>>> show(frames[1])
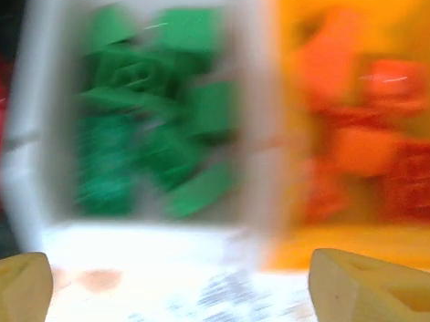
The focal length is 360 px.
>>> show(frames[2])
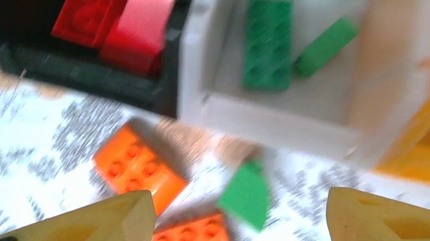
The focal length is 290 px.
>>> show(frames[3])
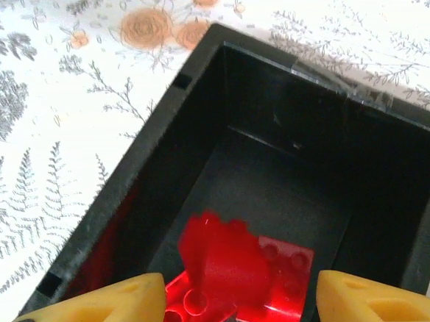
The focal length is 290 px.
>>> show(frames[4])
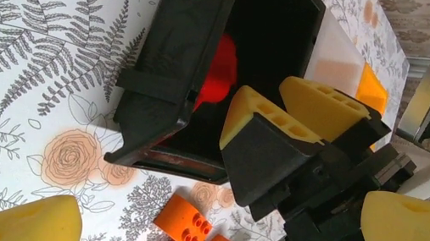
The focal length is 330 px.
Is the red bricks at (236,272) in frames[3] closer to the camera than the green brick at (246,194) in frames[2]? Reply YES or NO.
YES
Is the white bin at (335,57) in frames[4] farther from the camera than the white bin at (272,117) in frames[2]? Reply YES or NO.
YES
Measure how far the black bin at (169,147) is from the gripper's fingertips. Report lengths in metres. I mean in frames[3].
0.064
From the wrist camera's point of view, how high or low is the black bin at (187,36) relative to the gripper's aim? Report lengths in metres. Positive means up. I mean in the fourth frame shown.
0.009
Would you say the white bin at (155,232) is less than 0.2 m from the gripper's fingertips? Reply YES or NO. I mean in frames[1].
YES
